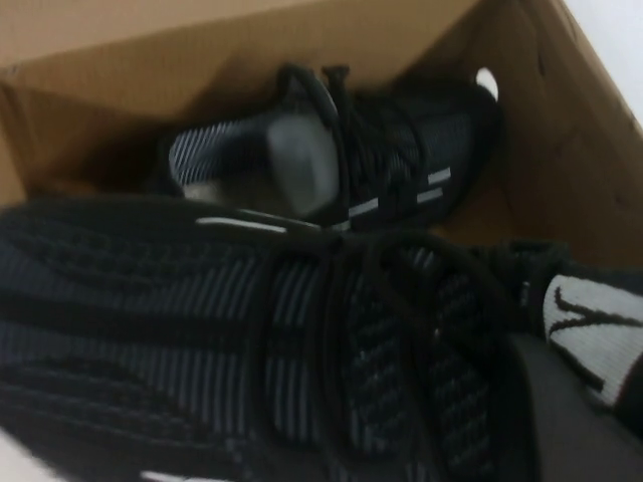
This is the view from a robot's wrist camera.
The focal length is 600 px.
**Question:** In this image, which is closer: the spot at (310, 142) or the spot at (371, 65)?
**Answer:** the spot at (310, 142)

**Question:** In this image, which is closer: the spot at (117, 167) or the spot at (95, 86)?
**Answer:** the spot at (95, 86)

**Question:** What's the distance to the spot at (581, 209) from the camera position, in cm?
**Answer:** roughly 37.9 cm

**Question:** Length of the straight line joining the spot at (117, 167) and the spot at (371, 65), in cm?
**Answer:** roughly 18.1 cm

**Question:** Estimate the camera's range to the spot at (255, 110). Measure in cm.
**Answer:** roughly 34.7 cm

**Question:** Camera distance of the spot at (584, 124), in cm?
**Answer:** roughly 36.0 cm

